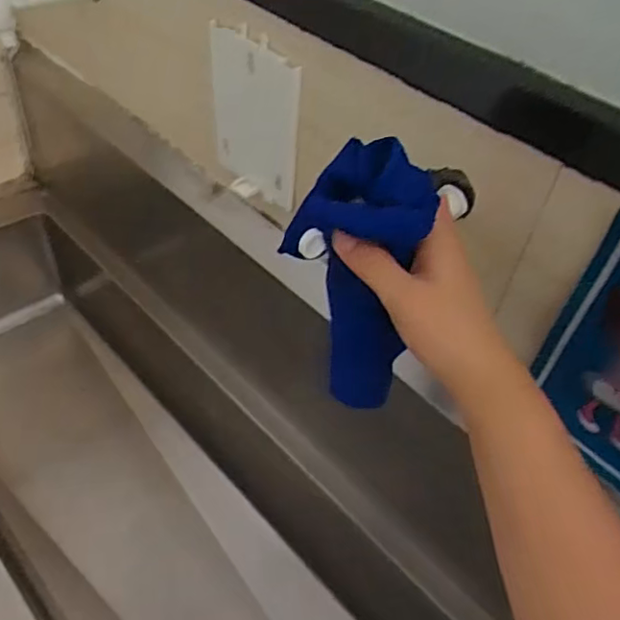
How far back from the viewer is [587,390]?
0.417 m

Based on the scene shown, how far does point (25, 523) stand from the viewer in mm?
838

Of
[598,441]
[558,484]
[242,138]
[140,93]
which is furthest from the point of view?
[140,93]

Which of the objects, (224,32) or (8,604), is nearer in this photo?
(224,32)

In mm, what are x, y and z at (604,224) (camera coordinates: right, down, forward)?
(173, -50, 348)

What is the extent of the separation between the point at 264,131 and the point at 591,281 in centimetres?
31.1

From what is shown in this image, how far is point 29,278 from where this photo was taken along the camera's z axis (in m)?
1.018

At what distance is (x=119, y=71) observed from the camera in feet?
2.337

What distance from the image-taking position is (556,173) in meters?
0.364

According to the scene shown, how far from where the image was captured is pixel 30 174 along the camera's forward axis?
3.263 ft

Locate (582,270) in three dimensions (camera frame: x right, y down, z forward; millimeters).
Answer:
(175, -26, 381)

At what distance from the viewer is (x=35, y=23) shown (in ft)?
2.683

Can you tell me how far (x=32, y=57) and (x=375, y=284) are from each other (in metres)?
0.741

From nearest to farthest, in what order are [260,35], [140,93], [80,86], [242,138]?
1. [260,35]
2. [242,138]
3. [140,93]
4. [80,86]

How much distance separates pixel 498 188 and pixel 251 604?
2.175 ft

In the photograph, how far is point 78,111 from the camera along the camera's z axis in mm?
800

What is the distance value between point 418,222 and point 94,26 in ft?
1.848

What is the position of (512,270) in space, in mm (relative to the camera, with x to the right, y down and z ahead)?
(145, -28, 424)

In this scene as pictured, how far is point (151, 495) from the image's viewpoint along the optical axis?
89.5cm

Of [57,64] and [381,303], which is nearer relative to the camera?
[381,303]

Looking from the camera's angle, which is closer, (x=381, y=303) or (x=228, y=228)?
(x=381, y=303)

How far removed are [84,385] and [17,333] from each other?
0.564 ft

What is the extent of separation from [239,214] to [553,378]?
353 millimetres
